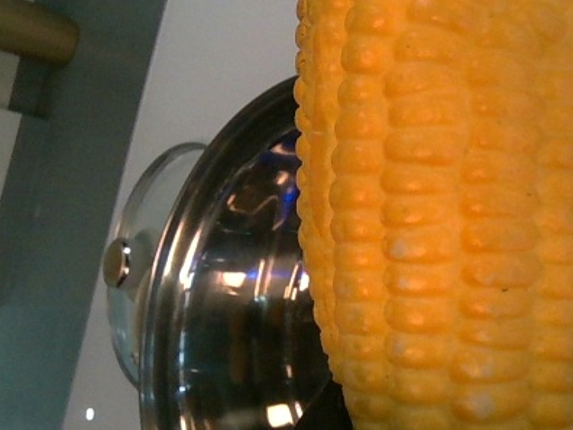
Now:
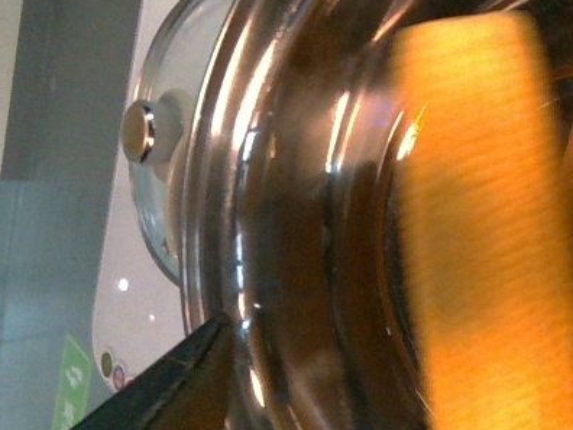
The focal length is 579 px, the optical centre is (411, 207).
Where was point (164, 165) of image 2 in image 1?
[134, 289]
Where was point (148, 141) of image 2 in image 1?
[124, 270]
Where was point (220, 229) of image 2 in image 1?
[169, 335]
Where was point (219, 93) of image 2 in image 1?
[172, 242]
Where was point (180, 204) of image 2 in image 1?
[142, 318]
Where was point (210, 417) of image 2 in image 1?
on the gripper
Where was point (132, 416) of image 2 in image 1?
on the gripper
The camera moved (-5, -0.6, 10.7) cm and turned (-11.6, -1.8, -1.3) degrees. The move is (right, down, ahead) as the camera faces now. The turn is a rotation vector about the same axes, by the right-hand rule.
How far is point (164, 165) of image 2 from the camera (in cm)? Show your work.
In image 1: (134, 289)
Lens distortion: small
Corrected for the turn = (134, 289) rotated by (11.6, 1.8, 1.3) degrees = (157, 165)
Disparity in x = 157 - 164 = -7 px, too small to triangulate
Depth ≈ 39.4 cm
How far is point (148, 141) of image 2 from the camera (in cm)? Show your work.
In image 1: (124, 270)
Lens distortion: small
Corrected for the turn = (124, 270) rotated by (11.6, 1.8, 1.3) degrees = (146, 146)
Disparity in y = 146 - 141 = 5 px, too small to triangulate
Depth ≈ 38.4 cm
